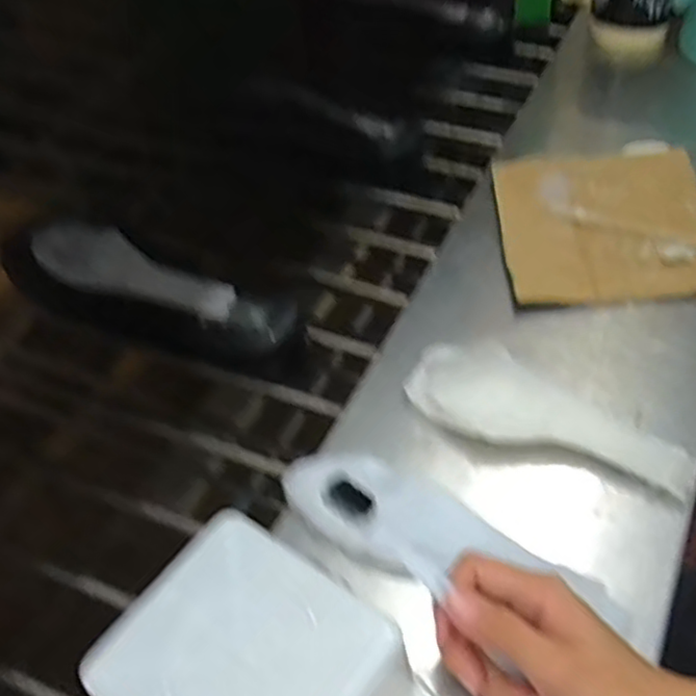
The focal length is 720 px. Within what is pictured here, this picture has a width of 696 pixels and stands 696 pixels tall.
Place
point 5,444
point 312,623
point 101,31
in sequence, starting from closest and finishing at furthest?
1. point 312,623
2. point 5,444
3. point 101,31

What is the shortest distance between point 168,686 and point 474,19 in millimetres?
796

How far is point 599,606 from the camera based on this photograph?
0.394 m

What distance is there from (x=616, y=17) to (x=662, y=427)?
0.529 m

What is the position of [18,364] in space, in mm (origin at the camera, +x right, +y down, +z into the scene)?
(-424, 23, 980)

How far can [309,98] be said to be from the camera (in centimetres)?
74.4

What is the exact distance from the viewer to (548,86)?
82.9 cm

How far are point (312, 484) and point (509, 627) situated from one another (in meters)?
0.159

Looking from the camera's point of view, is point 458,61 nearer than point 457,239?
No

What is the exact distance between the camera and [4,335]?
3.331ft

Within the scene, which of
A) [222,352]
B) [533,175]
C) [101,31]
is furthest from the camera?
[101,31]

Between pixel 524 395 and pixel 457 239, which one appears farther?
pixel 457 239

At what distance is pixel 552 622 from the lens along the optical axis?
1.080ft

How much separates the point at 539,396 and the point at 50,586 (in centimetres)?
60.7

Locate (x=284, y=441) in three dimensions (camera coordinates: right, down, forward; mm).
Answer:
(-74, 114, 879)

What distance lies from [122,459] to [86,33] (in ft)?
2.075

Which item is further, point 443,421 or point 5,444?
point 5,444

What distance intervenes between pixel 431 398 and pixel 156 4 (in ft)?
2.872

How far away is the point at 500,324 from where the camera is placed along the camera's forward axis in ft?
1.810

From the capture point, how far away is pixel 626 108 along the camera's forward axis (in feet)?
2.703

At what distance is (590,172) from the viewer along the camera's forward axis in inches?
25.56

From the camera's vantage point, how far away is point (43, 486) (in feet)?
2.918

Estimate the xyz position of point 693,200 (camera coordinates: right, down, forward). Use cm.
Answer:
(30.0, -12.8, 60.4)
